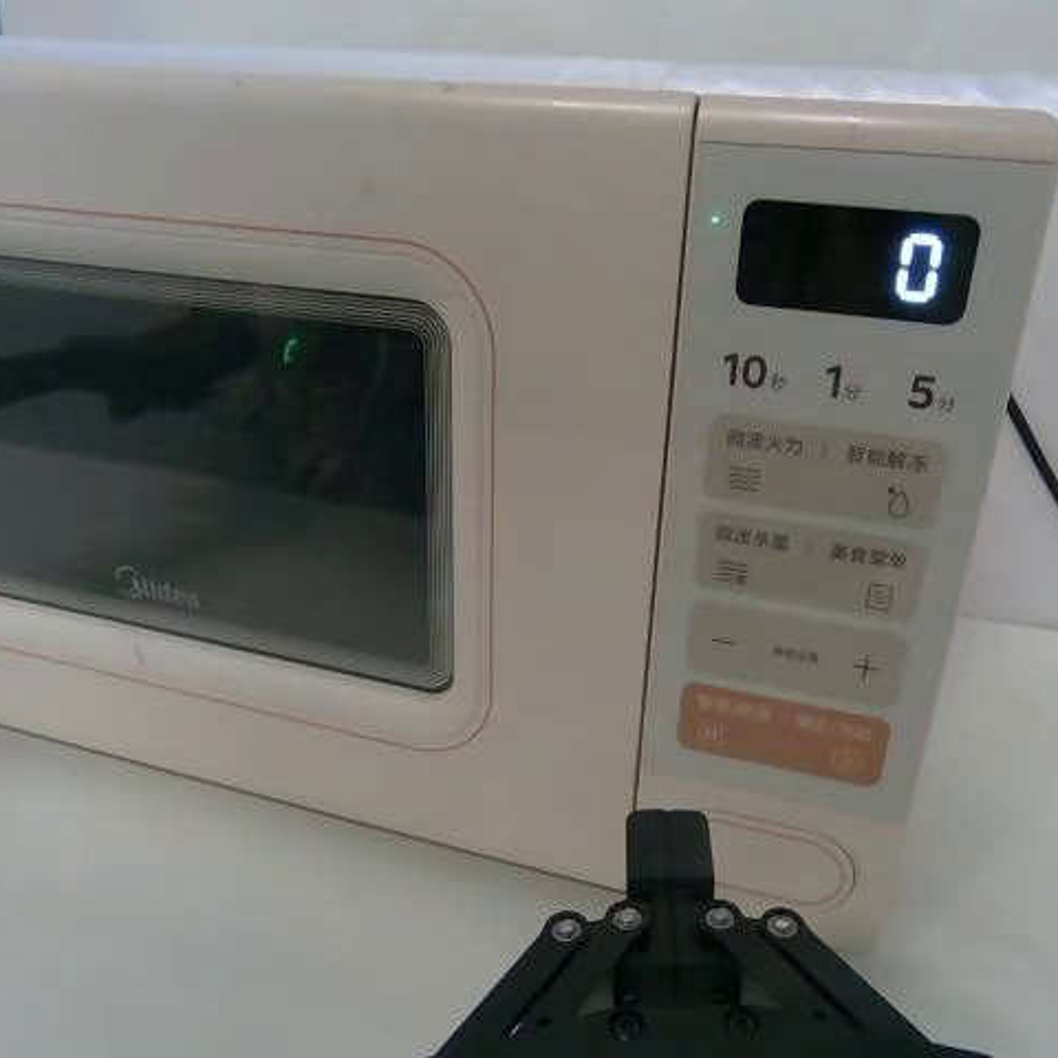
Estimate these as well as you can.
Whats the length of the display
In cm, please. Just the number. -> 5.3
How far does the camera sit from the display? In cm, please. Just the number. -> 20.0
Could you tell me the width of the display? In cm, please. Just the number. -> 2.4
